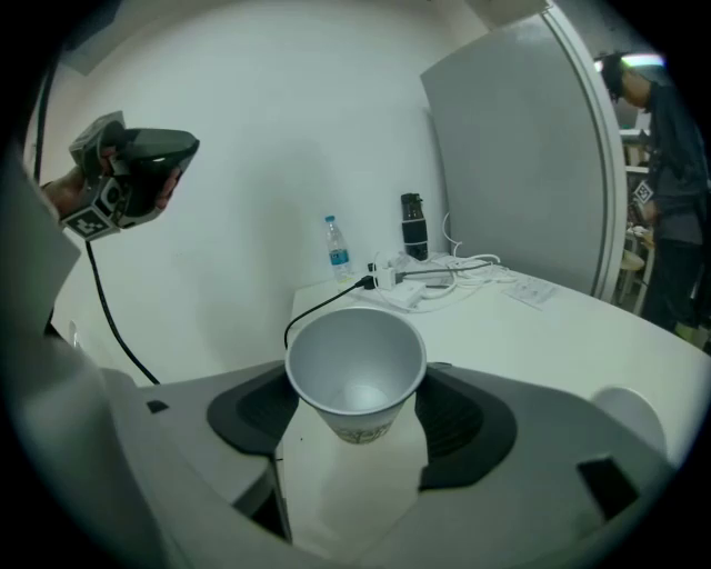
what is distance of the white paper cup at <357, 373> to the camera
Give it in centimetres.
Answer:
10.3
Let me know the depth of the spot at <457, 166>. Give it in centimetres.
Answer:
45.4
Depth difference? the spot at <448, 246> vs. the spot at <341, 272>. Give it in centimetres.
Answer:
14.3
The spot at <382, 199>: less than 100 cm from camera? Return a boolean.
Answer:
true
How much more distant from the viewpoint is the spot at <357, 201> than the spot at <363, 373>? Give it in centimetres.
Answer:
46.5
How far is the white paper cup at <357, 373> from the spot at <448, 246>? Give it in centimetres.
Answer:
79.8
